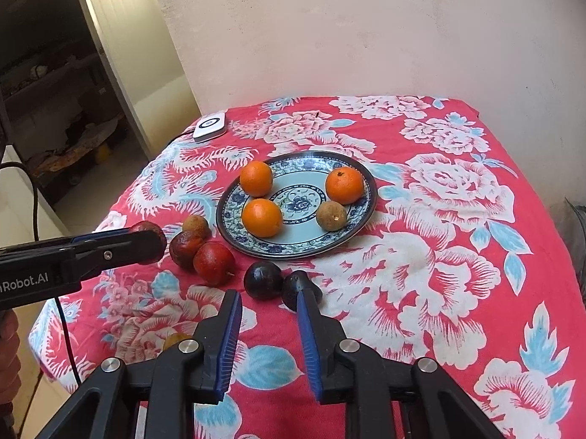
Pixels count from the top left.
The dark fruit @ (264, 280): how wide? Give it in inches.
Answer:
1.1 inches.
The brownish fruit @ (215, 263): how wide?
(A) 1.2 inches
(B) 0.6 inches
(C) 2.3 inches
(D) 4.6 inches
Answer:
A
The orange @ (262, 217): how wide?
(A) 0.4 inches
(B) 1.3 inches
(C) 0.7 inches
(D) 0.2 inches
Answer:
B
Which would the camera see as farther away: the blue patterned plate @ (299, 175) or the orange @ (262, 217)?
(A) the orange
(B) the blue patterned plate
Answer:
B
